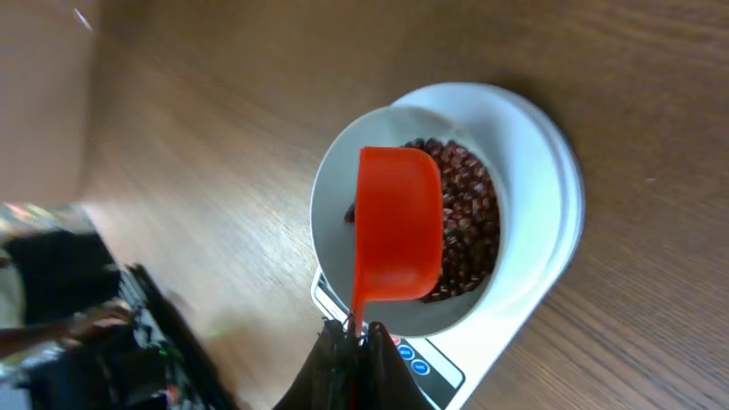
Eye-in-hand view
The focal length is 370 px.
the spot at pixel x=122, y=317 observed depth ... 559 mm
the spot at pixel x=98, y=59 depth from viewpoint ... 726 mm
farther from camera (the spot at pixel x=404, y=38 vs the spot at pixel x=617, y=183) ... the spot at pixel x=404, y=38
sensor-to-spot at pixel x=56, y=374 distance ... 402 mm
